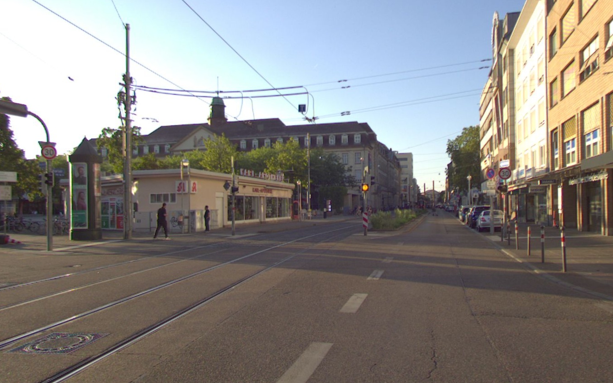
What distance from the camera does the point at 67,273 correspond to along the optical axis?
38.4 feet

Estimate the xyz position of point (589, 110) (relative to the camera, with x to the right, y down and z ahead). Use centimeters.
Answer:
(1448, -403, 2290)

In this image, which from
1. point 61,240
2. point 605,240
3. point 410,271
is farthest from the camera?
point 61,240

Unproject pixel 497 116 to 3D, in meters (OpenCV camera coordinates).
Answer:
(21.93, -8.28, 51.53)

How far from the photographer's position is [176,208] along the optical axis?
30064mm

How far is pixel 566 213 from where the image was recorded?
27.2m

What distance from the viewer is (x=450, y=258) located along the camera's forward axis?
14.1 meters

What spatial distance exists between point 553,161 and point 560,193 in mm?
2123

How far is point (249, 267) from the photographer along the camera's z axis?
12.0 meters

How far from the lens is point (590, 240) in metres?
20.1

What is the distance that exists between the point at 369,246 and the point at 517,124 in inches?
1191

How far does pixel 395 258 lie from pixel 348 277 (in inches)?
181

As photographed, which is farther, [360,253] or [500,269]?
[360,253]

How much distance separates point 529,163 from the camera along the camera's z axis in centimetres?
3700

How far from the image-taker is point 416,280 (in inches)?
380

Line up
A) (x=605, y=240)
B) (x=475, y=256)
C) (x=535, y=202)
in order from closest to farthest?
(x=475, y=256)
(x=605, y=240)
(x=535, y=202)

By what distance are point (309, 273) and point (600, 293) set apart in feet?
19.1

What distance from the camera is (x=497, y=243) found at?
20437 millimetres

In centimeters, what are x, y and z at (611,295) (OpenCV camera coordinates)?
(530, 175, 768)

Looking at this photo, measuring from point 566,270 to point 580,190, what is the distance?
15.8 meters

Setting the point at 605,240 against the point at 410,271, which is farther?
the point at 605,240

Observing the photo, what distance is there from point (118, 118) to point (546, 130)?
1070 inches

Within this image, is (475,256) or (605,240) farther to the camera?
(605,240)
